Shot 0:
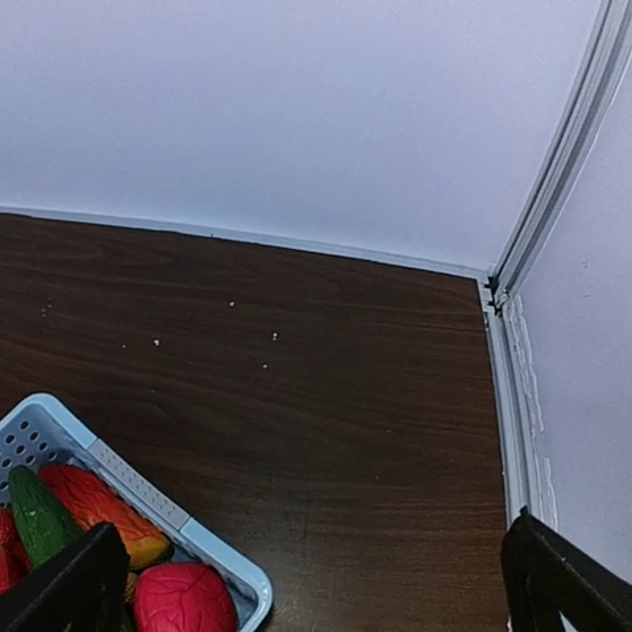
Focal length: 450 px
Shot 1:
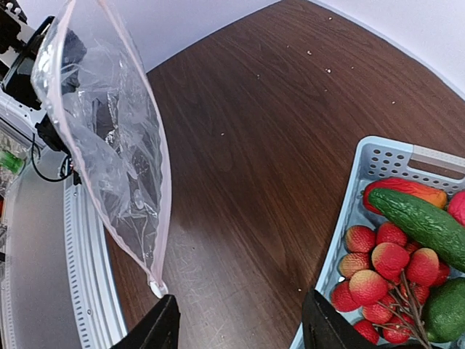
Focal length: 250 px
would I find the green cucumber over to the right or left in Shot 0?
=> left
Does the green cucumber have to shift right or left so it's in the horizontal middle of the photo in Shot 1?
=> left
